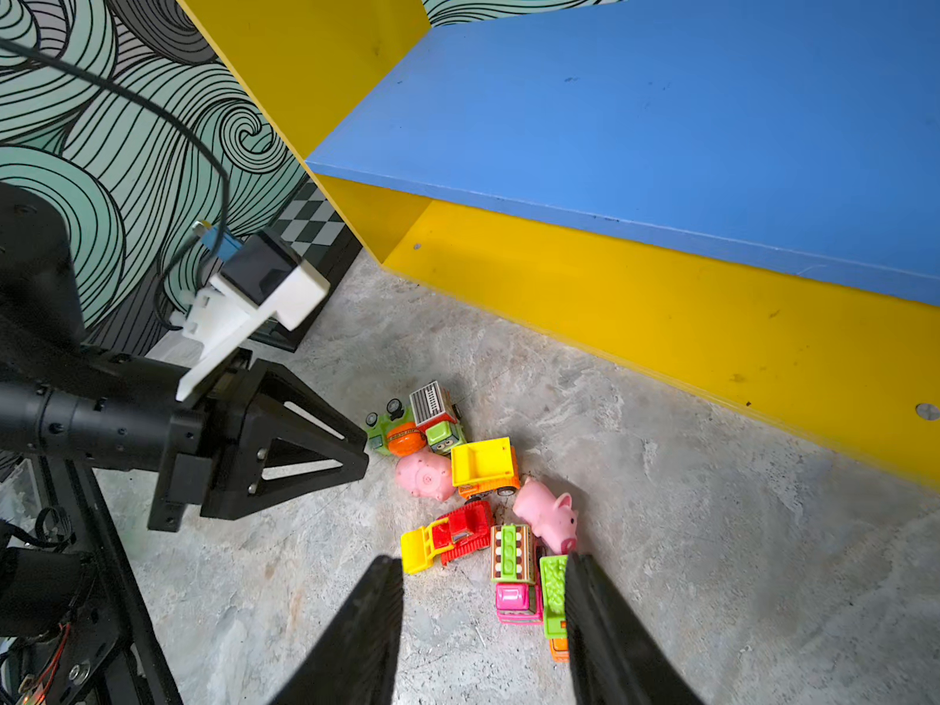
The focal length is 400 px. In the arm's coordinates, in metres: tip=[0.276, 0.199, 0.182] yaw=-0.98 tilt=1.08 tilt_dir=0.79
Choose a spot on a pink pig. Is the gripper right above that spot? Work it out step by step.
Pink pig: at (545, 510)
Going straight down, the gripper lands at: (583, 607)
Error right in the picture ≈ -0.013 m
Error up in the picture ≈ 0.046 m
Picture right, in the arm's axes = (cos(yaw), sin(yaw)) = (cos(-0.98), sin(-0.98)) = (0.557, -0.830)
Picture up, in the arm's axes = (-sin(yaw), cos(yaw)) = (0.830, 0.557)
Move = error right · picture right + error up · picture up = -0.013 · (0.557, -0.830) + 0.046 · (0.830, 0.557) = (0.031, 0.036) m
New position = tip + move = (0.276, 0.199) + (0.031, 0.036) = (0.307, 0.235) m
Distance to move = √(0.031² + 0.036²) = 0.048 m
Lined up (within 0.02 m)? 0.048 ≥ 0.02, so no
